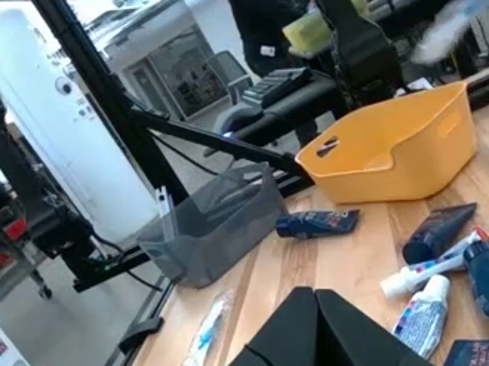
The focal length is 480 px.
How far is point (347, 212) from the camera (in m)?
0.58
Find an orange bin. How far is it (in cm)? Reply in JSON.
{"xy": [394, 150], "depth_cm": 49.7}
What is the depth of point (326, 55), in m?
1.17
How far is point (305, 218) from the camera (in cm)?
60.8
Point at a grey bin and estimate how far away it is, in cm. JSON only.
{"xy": [197, 240], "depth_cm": 62.9}
